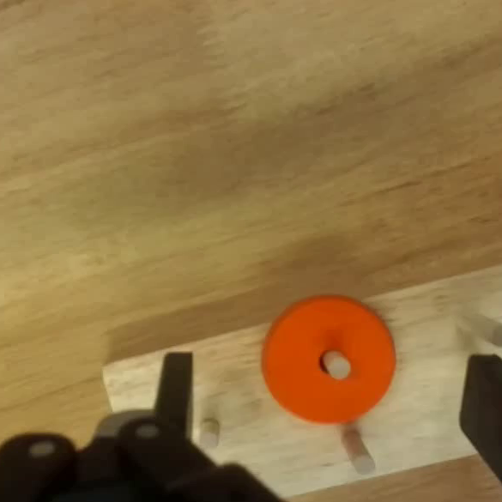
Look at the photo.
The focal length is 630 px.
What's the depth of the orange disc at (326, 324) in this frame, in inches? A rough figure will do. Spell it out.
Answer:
seven inches
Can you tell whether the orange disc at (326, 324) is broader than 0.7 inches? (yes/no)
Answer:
yes
